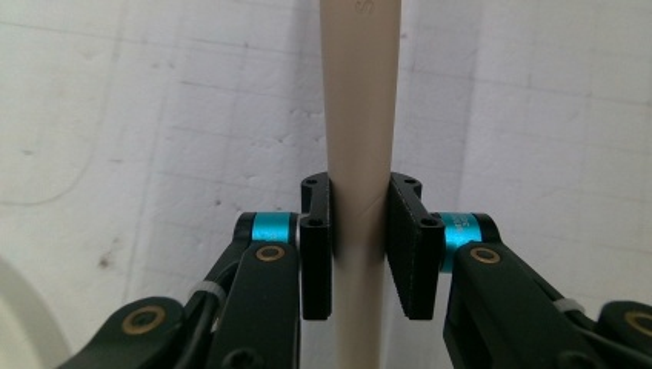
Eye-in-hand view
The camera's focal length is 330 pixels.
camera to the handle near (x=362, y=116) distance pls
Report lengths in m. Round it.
Around 0.08 meters.
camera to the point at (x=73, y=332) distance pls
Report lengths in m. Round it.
Around 0.13 meters.
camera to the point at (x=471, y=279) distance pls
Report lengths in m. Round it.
Around 0.06 meters.
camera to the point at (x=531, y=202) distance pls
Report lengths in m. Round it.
Around 0.13 meters.
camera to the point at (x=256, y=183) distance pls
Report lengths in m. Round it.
Around 0.14 meters.
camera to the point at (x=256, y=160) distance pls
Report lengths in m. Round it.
Around 0.14 meters.
